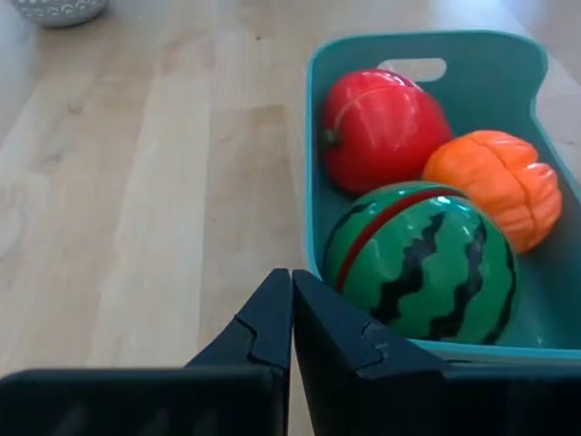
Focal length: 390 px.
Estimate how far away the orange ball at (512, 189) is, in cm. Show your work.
Real span ≈ 4.7 cm
Endpoints: (451, 141), (554, 222)
Span in the image = sqrt((554 - 451)^2 + (222 - 141)^2) = 131 px
Distance from the camera = focal length * real span / span in the image = 390 * 4.7 / 131 = 14.0 cm
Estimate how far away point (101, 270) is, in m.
0.190
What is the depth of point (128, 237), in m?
0.201
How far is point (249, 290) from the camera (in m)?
0.177
